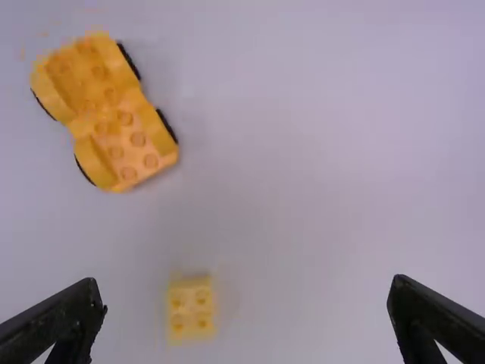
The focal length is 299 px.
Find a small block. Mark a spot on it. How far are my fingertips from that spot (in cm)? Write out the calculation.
Where the fingertips would meet: at (245, 294), depth ≈ 9.5 cm
Small block: at (191, 308), depth ≈ 19.7 cm
Ahead = object depth − fingertip depth = 19.7 − 9.5 = 10.2 cm
Right of the fingertips ≈ -3.5 cm
Down from the fingertips ≈ 4.7 cm
Distance = √(ahead² + right² + down²) = √(10.2² + (-3.5)² + 4.7²) = 11.8 cm
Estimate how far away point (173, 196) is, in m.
0.21
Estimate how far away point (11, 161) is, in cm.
19.8
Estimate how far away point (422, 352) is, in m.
0.08
